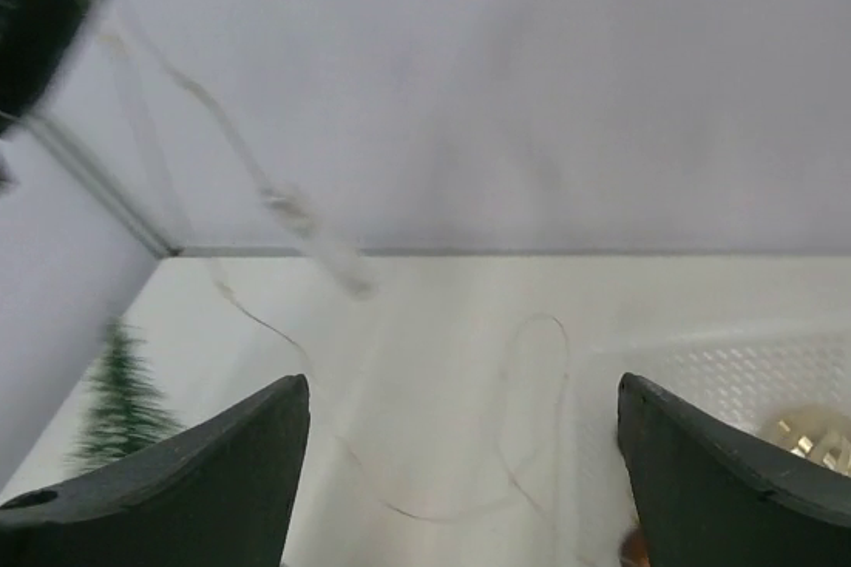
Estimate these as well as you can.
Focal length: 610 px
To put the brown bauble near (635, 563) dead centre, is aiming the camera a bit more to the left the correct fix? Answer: no
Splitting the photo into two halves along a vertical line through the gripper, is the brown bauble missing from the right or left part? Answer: left
